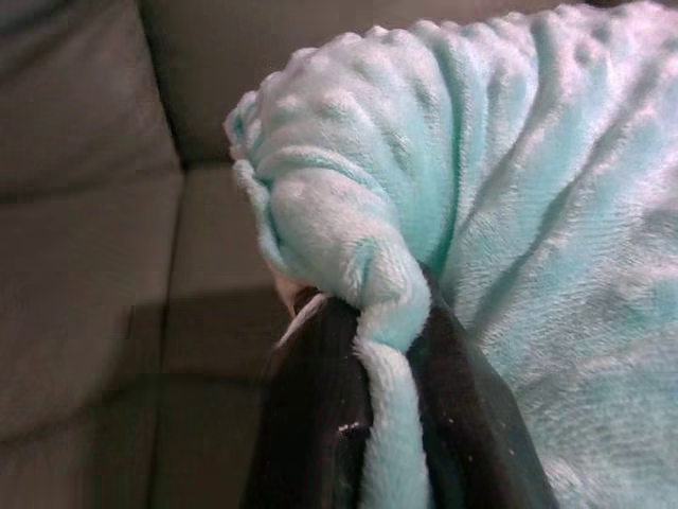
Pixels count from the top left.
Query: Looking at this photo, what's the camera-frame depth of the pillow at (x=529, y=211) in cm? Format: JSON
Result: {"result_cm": 10.3}
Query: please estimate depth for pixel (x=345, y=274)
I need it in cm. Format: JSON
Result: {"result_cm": 7.1}
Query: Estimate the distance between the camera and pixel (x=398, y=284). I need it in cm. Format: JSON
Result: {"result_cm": 6.7}
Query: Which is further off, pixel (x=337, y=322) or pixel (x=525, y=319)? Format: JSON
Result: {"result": "pixel (x=525, y=319)"}
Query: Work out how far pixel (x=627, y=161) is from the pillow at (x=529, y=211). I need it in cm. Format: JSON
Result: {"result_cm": 2.8}
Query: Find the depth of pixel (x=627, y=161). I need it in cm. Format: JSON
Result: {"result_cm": 10.5}
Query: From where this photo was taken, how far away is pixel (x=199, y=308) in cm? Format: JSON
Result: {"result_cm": 40.8}
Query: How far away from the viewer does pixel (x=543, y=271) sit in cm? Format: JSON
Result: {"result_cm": 9.4}
